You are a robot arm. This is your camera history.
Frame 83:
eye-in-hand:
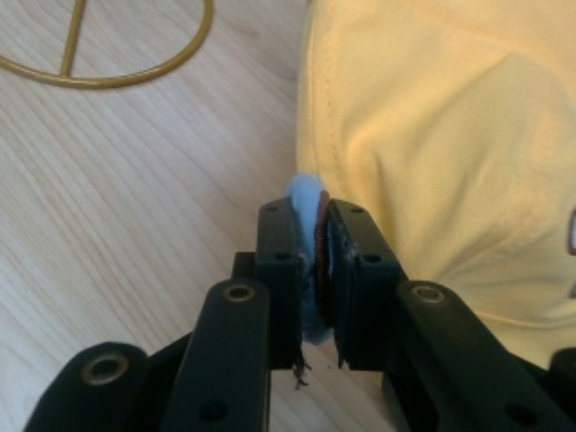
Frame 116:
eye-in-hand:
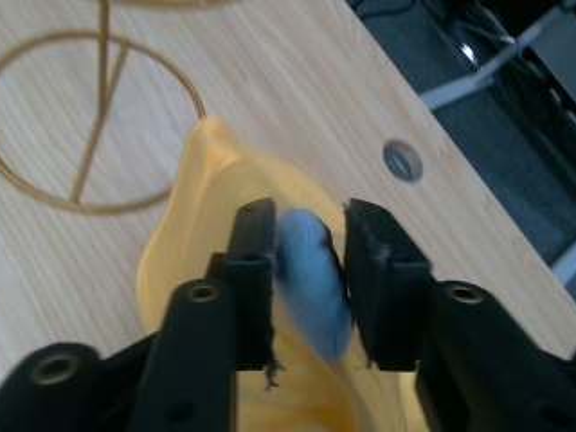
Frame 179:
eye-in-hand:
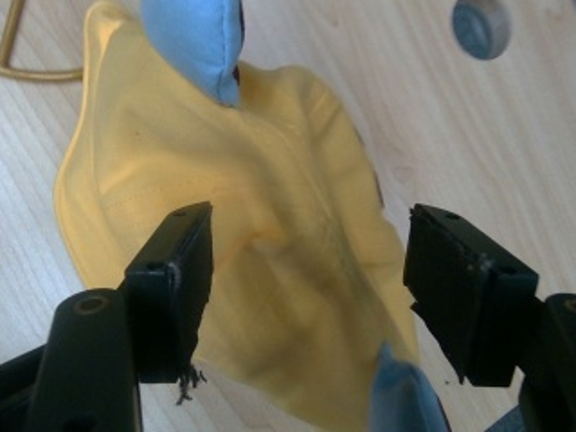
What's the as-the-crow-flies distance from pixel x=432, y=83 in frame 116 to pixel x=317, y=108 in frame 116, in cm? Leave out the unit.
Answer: 133.6
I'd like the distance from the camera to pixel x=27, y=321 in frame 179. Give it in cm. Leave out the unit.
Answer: 20.2
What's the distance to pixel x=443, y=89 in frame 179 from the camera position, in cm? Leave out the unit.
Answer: 27.3
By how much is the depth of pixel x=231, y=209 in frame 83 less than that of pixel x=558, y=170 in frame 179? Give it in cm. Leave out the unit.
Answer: 8.0
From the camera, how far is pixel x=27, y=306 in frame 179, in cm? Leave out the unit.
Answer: 20.2
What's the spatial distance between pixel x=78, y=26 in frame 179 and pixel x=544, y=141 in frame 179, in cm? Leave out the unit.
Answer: 32.1
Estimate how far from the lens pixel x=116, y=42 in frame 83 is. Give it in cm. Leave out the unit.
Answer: 23.4
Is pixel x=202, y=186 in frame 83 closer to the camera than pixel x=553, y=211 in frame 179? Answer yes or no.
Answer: yes
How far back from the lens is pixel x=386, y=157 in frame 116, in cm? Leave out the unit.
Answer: 39.7
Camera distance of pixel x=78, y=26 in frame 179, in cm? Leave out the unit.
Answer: 20.9
